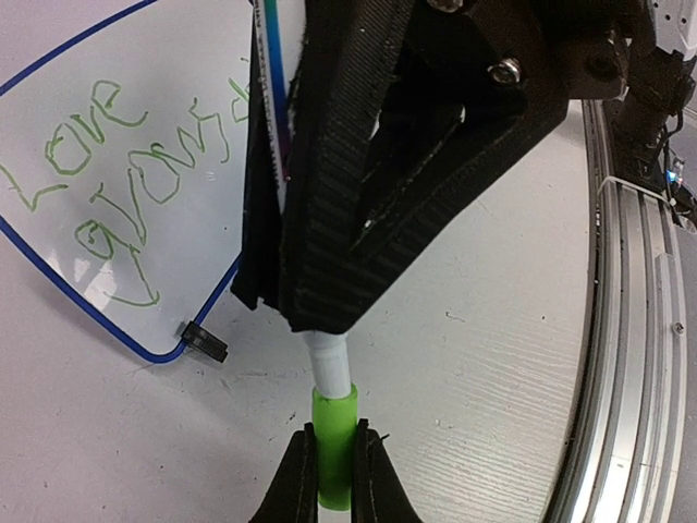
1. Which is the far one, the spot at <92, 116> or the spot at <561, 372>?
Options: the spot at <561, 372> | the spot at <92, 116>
the spot at <561, 372>
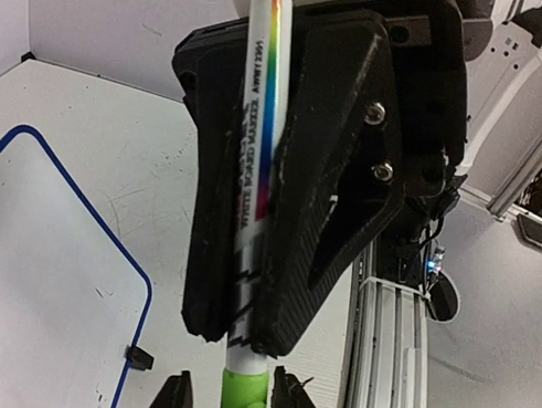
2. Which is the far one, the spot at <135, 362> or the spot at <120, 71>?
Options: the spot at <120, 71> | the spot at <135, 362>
the spot at <120, 71>
